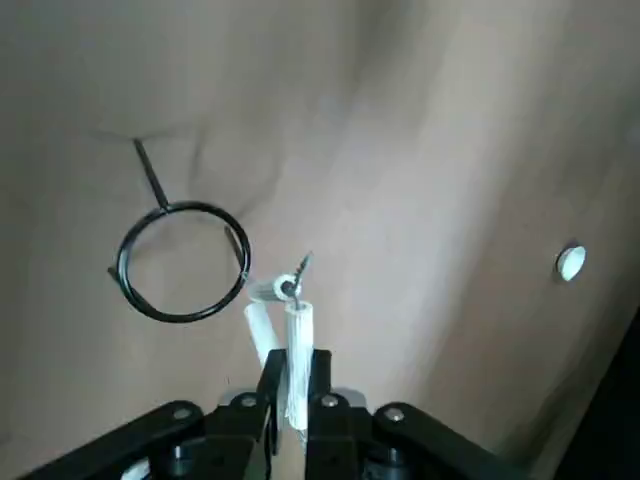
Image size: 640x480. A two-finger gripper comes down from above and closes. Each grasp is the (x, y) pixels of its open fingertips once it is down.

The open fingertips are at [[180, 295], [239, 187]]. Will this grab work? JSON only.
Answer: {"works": false, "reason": "finger_hits_object"}

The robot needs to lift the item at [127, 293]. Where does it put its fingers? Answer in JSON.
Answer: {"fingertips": [[107, 289], [150, 266]]}

